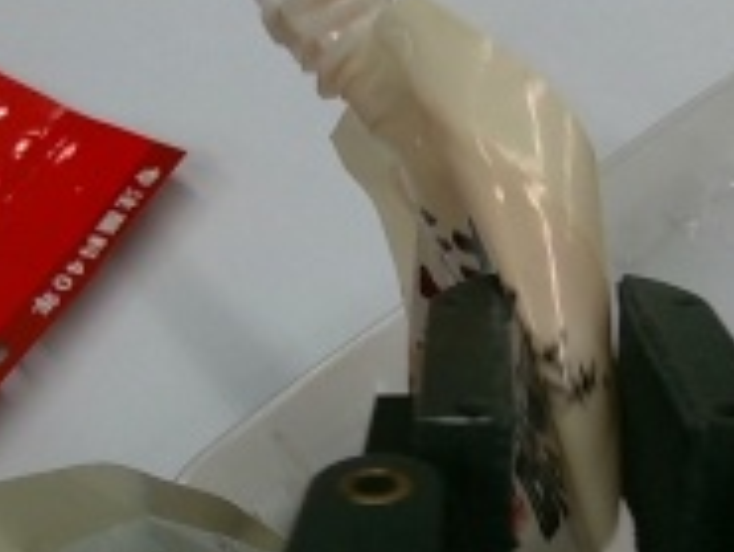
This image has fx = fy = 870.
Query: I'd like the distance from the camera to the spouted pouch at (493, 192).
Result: ~96 mm.
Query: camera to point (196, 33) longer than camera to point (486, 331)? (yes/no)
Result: Yes.
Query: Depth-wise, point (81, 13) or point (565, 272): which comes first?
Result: Point (565, 272).
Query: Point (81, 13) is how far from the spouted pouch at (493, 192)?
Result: ~265 mm.
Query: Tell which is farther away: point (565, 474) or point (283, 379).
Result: Point (283, 379).
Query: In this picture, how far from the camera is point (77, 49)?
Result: ~313 mm.
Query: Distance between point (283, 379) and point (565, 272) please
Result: ~167 mm.
